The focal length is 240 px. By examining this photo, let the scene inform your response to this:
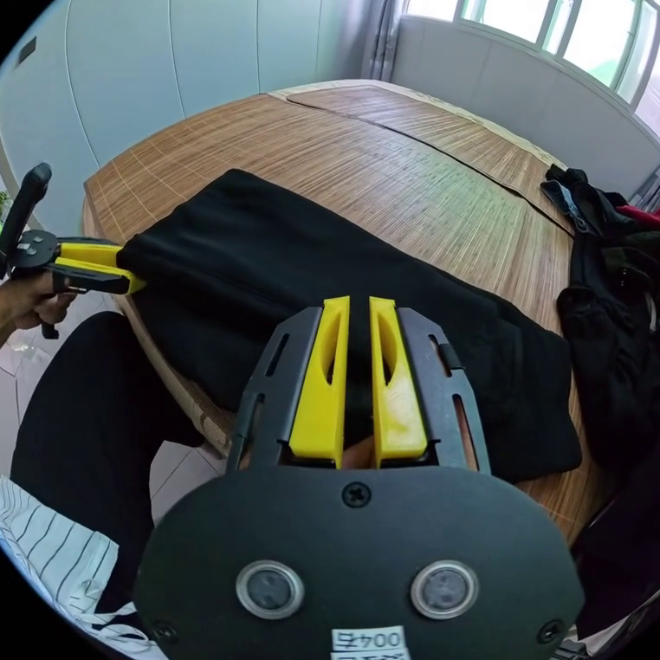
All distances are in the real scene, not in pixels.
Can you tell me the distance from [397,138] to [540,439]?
2.487 feet

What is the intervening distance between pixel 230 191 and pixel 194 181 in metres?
0.22

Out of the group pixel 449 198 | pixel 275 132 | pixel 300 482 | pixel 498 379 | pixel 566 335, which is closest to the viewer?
pixel 300 482

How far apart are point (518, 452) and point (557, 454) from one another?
0.240ft

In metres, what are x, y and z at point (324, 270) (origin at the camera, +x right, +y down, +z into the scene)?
(-0.007, -0.065, 0.259)

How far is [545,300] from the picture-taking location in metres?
0.31

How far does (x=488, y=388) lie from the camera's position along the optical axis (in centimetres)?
20.1

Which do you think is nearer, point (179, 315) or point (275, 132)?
point (179, 315)

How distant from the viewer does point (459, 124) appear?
685mm

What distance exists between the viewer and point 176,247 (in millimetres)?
254

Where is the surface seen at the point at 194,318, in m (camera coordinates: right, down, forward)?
(-0.143, -0.010, 0.233)

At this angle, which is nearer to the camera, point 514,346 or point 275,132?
point 514,346

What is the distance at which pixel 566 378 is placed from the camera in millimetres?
213

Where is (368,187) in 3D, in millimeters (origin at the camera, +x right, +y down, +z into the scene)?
(68, -272, 405)

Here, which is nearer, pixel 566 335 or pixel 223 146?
pixel 566 335

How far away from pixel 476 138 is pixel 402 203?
693 millimetres

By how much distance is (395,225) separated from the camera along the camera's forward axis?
0.36 meters

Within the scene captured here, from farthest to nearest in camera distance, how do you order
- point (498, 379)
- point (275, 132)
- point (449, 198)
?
point (275, 132), point (449, 198), point (498, 379)

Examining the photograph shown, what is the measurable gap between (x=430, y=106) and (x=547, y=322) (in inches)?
46.75

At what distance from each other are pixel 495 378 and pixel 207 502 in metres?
0.26

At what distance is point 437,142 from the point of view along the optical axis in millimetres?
546

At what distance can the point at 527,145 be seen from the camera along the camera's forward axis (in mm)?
705

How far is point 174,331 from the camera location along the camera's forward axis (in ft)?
0.75
